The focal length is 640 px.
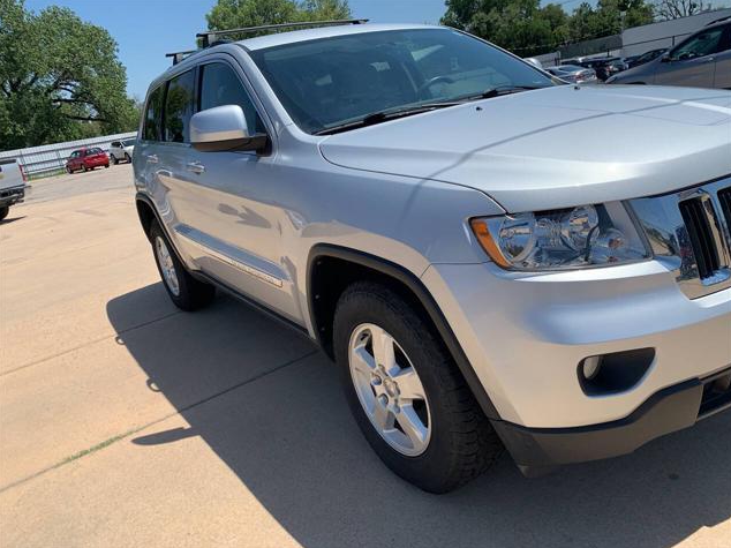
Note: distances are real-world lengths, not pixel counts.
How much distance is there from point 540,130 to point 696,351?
861 millimetres

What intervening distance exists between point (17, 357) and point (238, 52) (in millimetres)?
3202

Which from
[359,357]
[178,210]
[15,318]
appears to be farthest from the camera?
[15,318]

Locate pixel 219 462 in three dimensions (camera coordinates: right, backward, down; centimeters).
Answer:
(-69, -302, 88)

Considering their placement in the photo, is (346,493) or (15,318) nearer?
(346,493)

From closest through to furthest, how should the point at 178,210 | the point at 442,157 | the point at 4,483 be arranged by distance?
the point at 442,157
the point at 4,483
the point at 178,210

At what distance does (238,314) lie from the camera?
5.00 meters

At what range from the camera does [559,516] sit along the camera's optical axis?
91.1 inches

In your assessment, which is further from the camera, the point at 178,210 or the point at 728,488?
the point at 178,210

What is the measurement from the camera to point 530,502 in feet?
7.91

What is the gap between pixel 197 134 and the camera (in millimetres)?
2908

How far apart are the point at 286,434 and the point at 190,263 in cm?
180

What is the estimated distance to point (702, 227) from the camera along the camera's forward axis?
1860 millimetres

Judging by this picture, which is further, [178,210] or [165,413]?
[178,210]

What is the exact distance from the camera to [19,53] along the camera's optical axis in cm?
4778

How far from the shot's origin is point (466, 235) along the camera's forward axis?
1.88 m

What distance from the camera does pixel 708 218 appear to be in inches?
73.3

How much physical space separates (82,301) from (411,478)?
485cm

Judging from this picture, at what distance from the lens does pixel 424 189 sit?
2.03m

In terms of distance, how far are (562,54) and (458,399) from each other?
228ft

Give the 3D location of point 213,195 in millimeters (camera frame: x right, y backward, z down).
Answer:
(-837, -3545, -433)

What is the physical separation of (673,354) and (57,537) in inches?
98.1

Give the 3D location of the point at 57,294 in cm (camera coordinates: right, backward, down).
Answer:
(-324, -675, 22)
